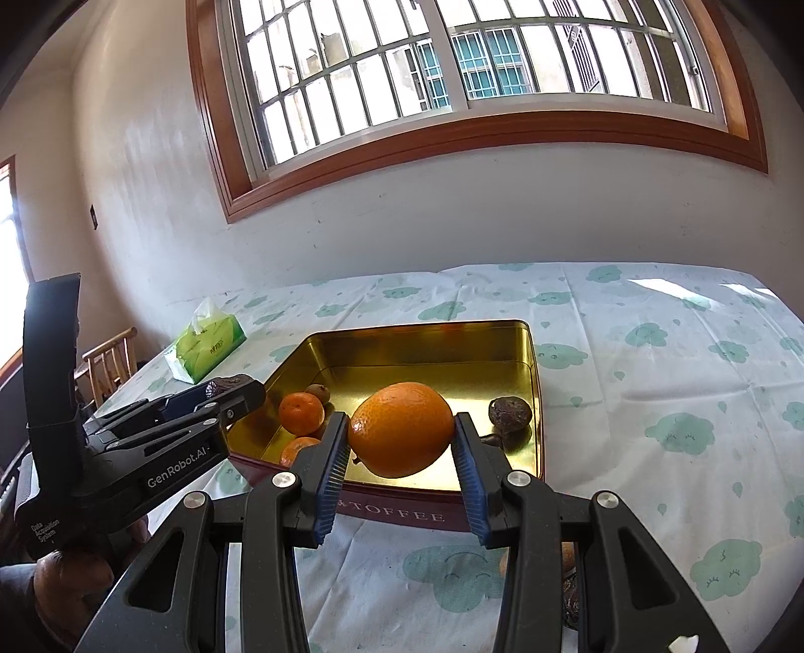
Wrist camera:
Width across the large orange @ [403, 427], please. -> 3.7 cm or so.
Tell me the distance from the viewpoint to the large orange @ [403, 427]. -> I'd say 10.1 cm.
